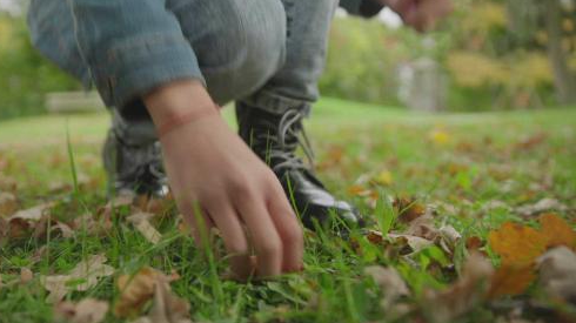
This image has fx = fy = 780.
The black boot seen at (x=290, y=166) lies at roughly 96 centimetres from the camera.
